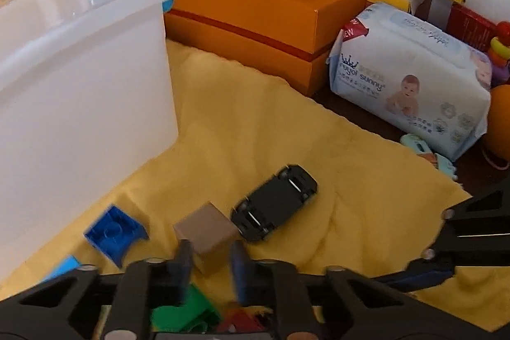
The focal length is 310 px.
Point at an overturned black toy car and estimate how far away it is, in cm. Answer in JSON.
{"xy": [275, 202], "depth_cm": 19.5}
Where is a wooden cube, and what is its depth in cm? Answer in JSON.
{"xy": [207, 233], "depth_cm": 17.5}
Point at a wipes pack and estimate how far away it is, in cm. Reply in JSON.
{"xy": [413, 78], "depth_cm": 21.4}
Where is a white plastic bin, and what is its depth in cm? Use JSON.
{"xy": [25, 107], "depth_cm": 13.5}
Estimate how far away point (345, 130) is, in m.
0.24
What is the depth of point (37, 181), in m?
0.17
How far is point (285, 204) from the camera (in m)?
0.19
